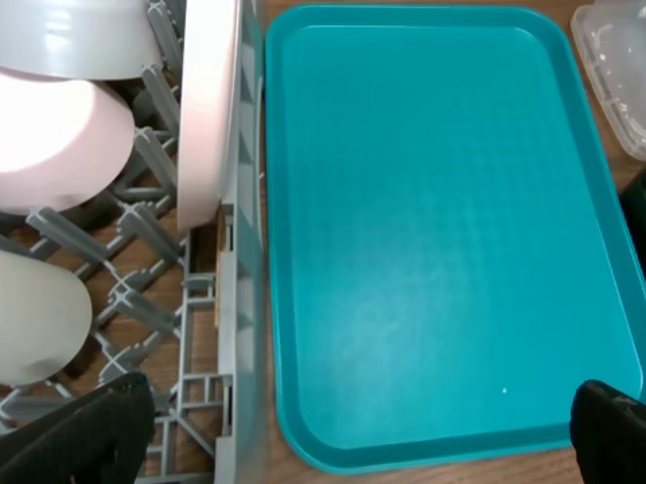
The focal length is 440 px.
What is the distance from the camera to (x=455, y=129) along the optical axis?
39.6 centimetres

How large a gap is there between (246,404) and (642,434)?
212 millimetres

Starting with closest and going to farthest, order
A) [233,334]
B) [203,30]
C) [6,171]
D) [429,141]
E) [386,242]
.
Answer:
1. [203,30]
2. [233,334]
3. [6,171]
4. [386,242]
5. [429,141]

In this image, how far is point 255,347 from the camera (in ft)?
0.929

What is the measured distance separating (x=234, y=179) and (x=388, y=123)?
18.8 centimetres

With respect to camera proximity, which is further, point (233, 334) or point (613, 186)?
point (613, 186)

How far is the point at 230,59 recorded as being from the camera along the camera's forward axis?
205 millimetres

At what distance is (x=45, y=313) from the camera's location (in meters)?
0.259

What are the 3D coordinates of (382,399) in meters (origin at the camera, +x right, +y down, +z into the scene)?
(0.044, 0.115, 0.316)

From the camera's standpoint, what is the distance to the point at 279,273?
33.9 cm

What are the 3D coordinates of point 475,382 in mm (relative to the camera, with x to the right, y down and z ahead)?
(115, 106, 320)

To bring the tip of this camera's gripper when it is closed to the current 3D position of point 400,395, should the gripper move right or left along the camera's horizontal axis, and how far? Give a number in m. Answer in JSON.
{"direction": "right", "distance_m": 0.049}

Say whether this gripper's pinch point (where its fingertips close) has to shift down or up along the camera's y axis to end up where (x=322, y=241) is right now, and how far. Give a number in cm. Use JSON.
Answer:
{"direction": "up", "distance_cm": 3.5}

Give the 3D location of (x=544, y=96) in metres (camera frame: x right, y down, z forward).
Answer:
(0.219, -0.145, 0.413)

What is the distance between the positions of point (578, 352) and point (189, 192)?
30.9 cm

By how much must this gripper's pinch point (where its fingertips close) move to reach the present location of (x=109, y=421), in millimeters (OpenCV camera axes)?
(-47, -1, -12)

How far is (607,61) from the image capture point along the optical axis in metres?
0.423

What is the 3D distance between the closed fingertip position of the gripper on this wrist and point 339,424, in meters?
0.235

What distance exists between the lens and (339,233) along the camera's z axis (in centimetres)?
35.9

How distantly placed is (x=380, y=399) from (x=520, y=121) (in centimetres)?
28.6

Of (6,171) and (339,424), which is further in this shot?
(339,424)

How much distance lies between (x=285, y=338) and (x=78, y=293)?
0.448 feet

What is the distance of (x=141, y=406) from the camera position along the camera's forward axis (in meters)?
0.095

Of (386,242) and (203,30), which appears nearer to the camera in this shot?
(203,30)

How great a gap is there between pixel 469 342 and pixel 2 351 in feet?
0.960

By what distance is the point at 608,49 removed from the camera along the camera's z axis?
0.428m

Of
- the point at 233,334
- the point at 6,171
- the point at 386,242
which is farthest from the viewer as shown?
the point at 386,242
